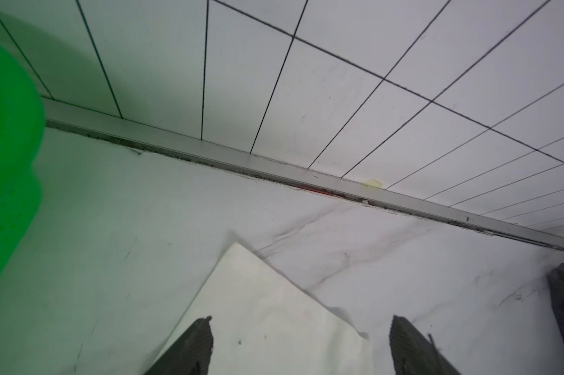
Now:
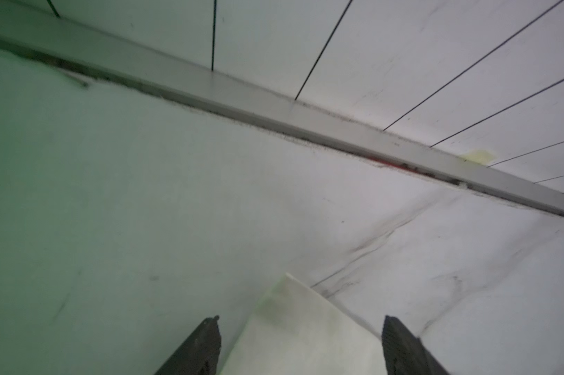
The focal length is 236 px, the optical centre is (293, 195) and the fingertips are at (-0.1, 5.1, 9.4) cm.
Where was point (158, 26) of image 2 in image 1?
[174, 120]
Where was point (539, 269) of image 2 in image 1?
[411, 253]
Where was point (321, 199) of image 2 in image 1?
[260, 208]
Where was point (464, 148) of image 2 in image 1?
[362, 177]
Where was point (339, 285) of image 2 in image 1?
[268, 253]
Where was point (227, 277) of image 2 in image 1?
[205, 245]
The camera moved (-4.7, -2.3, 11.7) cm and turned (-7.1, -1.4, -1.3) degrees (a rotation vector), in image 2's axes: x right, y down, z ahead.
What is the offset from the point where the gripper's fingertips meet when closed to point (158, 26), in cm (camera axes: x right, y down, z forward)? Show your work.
Match in image 1: (174, 120)
Lens distortion: small
With the camera's turn undone = (174, 120) rotated by (7.1, 1.4, 1.3) degrees = (178, 85)
Disparity in y = 85 - 26 = 59 px
Pixels from centre = 85 - 195 = -110 px
Depth = (focal length × move down - pixels from centre × move ahead) / disparity = (236 × (-2.3) - (-110) × 11.7) / 59 = (-542.8 - (-1287)) / 59 = 744.2 / 59 = 12.6 cm
Right of the camera ≈ -7.3 cm
Down from the camera ≈ -8.5 cm
From the fingertips = (right, down, depth) - fingertips = (-7.3, -8.5, 12.6) - (-0.1, 5.1, 9.4) = (-7.2, -13.6, 3.2) cm
Between the fingers? no
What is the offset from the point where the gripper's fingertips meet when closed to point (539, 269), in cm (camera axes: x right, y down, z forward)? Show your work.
Match in image 1: (411, 253)
Lens distortion: small
With the camera's turn undone = (411, 253) rotated by (7.1, 1.4, 1.3) degrees = (414, 226)
Disparity in x = 414 - 539 = -125 px
Pixels from centre = 414 - 293 = 121 px
Depth = (focal length × move right - pixels from centre × move ahead) / disparity = (236 × (-4.7) - 121 × 11.7) / (-125) = (-1109.2 - 1415.7) / (-125) = -2524.9 / (-125) = 20.2 cm
Right of the camera ≈ 21.2 cm
Down from the camera ≈ 6.0 cm
From the fingertips = (right, down, depth) - fingertips = (21.2, 6.0, 20.2) - (-0.1, 5.1, 9.4) = (21.3, 0.9, 10.8) cm
Between the fingers? no
